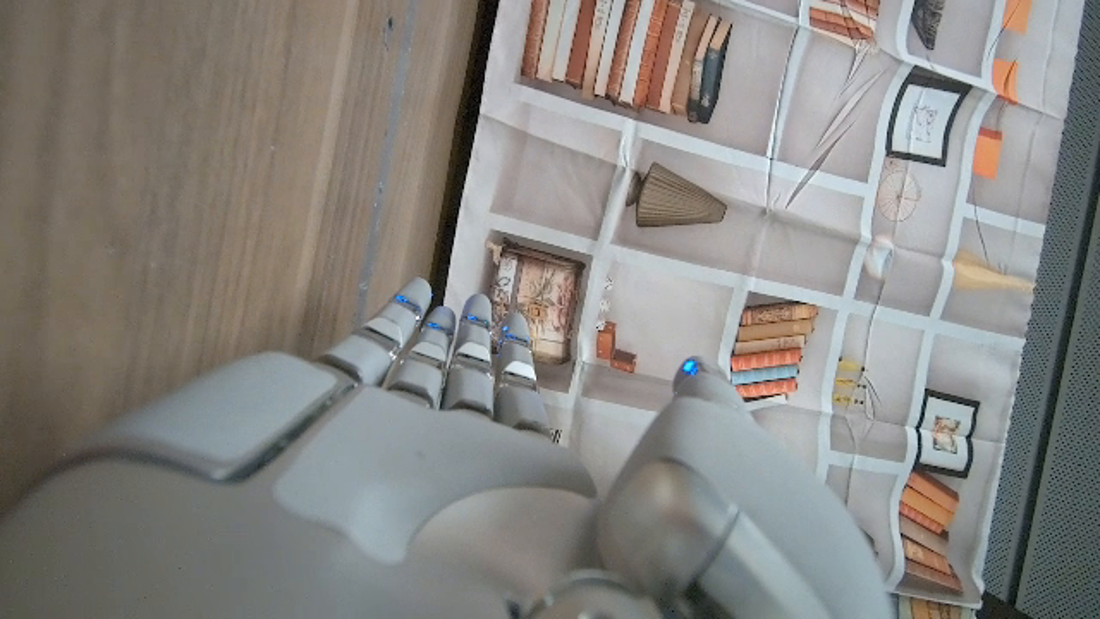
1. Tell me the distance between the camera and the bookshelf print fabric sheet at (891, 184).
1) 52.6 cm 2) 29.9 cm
1
